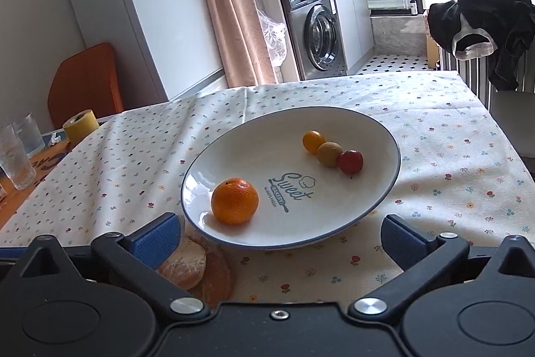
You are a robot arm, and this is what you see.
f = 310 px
Input: If the robot finishes with the orange located at <234, 201> and moves on to the small red fruit located at <350, 161>, is its sideways motion in the image to the left or right?
(A) left
(B) right
Output: B
Input: If a label said the orange located at <234, 201> is longer than the white plate located at <308, 201>, would the label be inaccurate?
(A) no
(B) yes
Output: B
Input: If the picture were rotated 90 degrees to the left, would the orange located at <234, 201> sit below or above the small red fruit located at <350, 161>?
(A) above
(B) below
Output: B
Input: If only a small saucer is free to put one down on, which would fit on it less easily, the white plate located at <308, 201> or the orange located at <234, 201>?
(A) the white plate
(B) the orange
Output: A
